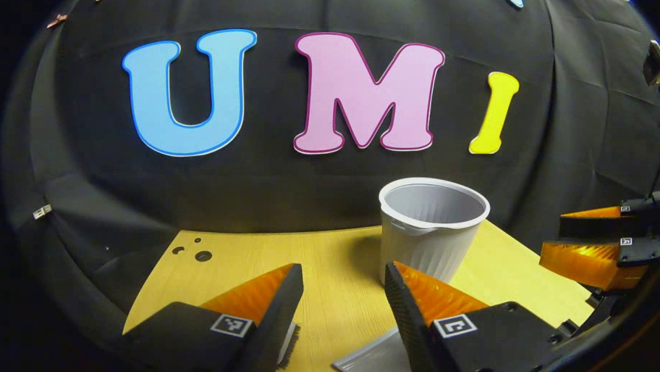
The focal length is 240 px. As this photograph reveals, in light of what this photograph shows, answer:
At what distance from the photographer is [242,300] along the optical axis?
9.4cm

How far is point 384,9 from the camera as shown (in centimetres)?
31.1

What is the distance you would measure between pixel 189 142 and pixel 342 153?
0.32 meters

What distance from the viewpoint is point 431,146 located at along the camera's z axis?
19.47 inches

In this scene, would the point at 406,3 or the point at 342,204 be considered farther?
the point at 342,204

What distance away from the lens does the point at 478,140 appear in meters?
0.51

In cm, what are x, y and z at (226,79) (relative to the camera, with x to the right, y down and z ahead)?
(-18.8, -20.6, 33.9)

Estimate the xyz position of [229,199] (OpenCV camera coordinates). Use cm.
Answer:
(-22.2, 3.9, 47.8)

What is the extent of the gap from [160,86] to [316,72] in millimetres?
308

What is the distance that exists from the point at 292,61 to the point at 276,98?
0.08 m

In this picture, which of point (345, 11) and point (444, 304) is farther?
point (345, 11)

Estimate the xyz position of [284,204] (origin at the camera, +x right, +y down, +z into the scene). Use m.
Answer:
(-0.102, 0.047, 0.509)

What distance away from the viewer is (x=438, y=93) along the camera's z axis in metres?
0.43

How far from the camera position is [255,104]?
0.38m

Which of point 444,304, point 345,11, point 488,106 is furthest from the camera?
point 488,106

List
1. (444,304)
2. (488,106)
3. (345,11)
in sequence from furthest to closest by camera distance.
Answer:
1. (488,106)
2. (345,11)
3. (444,304)

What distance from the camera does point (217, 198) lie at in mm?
471

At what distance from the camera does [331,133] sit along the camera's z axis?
1.429 ft

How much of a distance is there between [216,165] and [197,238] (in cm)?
30.1

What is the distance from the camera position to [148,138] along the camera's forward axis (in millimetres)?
363

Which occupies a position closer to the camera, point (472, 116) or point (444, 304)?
point (444, 304)

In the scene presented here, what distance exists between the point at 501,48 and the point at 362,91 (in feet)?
1.42

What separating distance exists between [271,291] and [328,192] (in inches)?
16.07
